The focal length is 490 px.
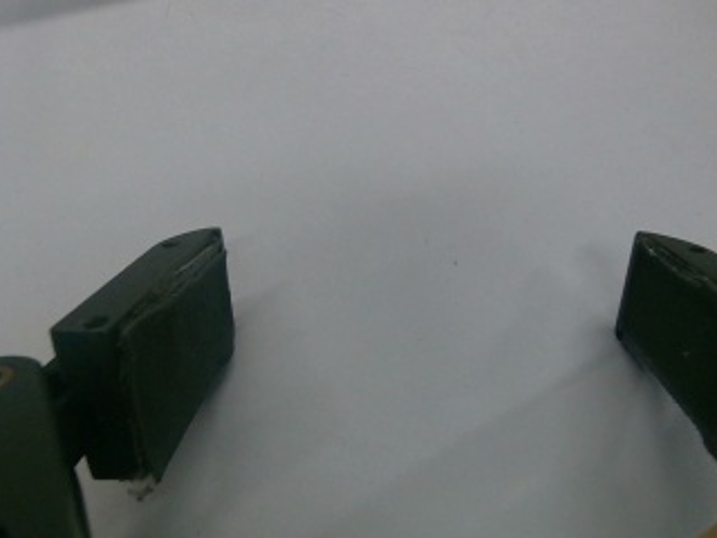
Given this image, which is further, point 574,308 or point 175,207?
point 175,207

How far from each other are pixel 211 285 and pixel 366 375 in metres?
0.035

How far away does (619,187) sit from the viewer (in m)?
0.123

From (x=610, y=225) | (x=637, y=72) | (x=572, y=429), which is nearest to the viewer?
(x=572, y=429)

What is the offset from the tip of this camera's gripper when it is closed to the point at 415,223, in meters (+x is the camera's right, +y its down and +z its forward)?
(0.001, -0.007, 0.012)

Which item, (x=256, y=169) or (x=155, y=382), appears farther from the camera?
(x=256, y=169)

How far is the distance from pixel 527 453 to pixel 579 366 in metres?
0.022

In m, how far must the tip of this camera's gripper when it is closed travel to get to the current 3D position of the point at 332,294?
0.021

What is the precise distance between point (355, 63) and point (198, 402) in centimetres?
11.8

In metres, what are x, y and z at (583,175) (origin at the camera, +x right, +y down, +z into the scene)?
(0.060, -0.025, 0.126)

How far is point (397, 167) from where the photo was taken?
0.130 m

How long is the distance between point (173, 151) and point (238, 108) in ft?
0.076

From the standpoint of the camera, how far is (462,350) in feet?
0.327

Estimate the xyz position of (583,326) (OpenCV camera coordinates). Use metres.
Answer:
(0.049, 0.012, 0.101)

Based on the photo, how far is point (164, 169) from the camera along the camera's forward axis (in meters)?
0.133

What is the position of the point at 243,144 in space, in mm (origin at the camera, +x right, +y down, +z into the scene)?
(-32, -34, 137)

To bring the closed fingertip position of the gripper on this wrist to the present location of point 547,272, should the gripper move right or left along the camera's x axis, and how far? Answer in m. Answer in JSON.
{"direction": "right", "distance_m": 0.031}

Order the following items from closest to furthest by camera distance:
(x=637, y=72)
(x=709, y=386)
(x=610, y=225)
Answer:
1. (x=709, y=386)
2. (x=610, y=225)
3. (x=637, y=72)

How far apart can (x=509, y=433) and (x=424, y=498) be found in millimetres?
20

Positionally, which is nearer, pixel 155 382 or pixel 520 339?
pixel 155 382

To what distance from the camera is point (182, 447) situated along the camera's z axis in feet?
0.302

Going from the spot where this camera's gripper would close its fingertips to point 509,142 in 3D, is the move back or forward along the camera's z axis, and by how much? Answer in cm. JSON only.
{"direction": "forward", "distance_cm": 2.7}

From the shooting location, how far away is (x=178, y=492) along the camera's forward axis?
0.088m

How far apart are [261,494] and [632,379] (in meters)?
0.075

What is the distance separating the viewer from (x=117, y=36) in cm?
16.9

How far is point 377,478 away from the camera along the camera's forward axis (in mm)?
87

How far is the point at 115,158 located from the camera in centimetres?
13.6
